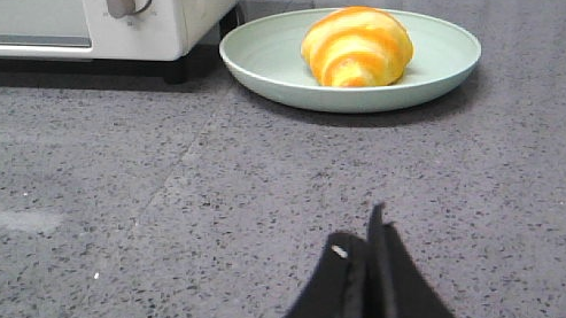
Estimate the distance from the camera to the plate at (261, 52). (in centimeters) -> about 46 centimetres
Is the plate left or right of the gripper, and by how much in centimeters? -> 8 centimetres to the left
